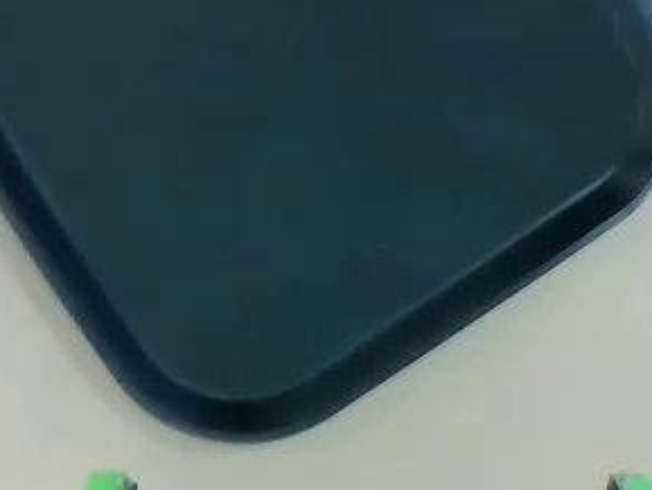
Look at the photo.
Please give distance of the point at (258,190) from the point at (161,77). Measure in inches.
2.2 in
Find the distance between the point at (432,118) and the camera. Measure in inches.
12.7 in
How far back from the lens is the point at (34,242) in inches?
11.1 in
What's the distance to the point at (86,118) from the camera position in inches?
11.4 in
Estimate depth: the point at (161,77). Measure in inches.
11.6 in
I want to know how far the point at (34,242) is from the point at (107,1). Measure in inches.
3.6 in
